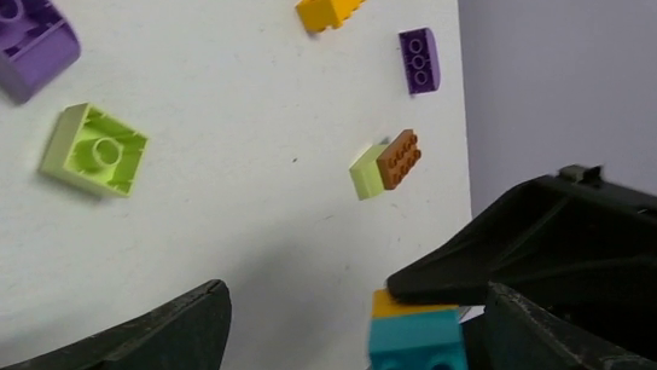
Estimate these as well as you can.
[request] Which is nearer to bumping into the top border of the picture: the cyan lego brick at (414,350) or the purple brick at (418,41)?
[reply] The purple brick.
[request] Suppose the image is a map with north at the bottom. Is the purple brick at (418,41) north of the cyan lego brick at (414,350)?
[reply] No.
